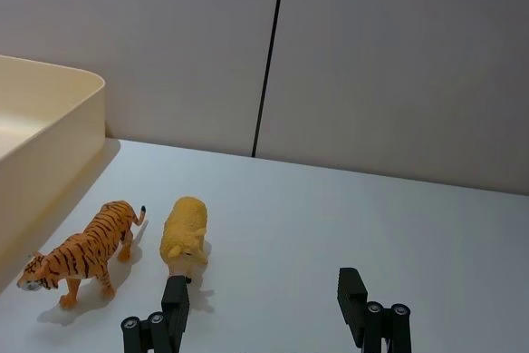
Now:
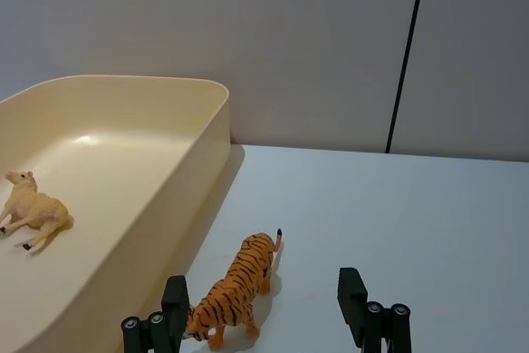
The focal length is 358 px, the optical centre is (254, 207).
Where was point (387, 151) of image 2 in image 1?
[253, 155]
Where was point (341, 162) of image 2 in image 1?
[211, 160]
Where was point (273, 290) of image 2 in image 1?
[132, 259]
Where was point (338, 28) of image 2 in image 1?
[209, 39]
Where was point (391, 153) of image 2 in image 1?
[256, 157]
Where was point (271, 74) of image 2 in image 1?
[148, 73]
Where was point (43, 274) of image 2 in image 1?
out of view
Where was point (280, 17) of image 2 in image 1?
[157, 21]
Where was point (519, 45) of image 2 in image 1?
[346, 75]
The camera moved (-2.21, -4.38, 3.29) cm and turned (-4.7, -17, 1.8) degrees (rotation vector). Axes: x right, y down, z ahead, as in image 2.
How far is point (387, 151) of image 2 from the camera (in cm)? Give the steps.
Same point in image 1: (253, 155)
Lens distortion: small
Corrected for the turn = (253, 155) rotated by (4.7, 17, -1.8) degrees = (361, 120)
Parallax in y = 120 - 151 = -31 px
Pixels from centre = 120 - 207 = -87 px
Depth = (focal length · move down - pixels from centre · move ahead) / parallax = (358 · (-4.38) - (-87) · 3.29) / (-31) = (-1568.04 - (-286.23)) / (-31) = -1281.81 / (-31) = 41.3 cm
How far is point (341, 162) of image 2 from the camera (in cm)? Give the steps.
Same point in image 1: (211, 160)
Lens distortion: small
Corrected for the turn = (211, 160) rotated by (4.7, 17, -1.8) degrees = (316, 129)
Parallax in y = 129 - 162 = -33 px
Pixels from centre = 129 - 207 = -78 px
Depth = (focal length · move down - pixels from centre · move ahead) / parallax = (358 · (-4.38) - (-78) · 3.29) / (-33) = (-1568.04 - (-256.62)) / (-33) = -1311.42 / (-33) = 39.7 cm
